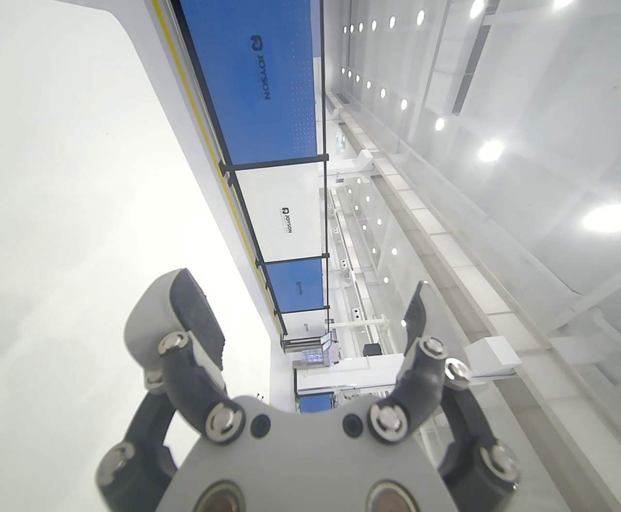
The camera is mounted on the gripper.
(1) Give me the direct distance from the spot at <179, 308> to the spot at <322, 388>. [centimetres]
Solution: Roughly 423.4 cm
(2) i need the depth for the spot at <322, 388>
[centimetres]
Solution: Roughly 379.2 cm
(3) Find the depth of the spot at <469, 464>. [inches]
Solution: Roughly 2.4 in
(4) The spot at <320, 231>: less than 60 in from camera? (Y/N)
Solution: N
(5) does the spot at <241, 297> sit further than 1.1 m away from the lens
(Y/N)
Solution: N
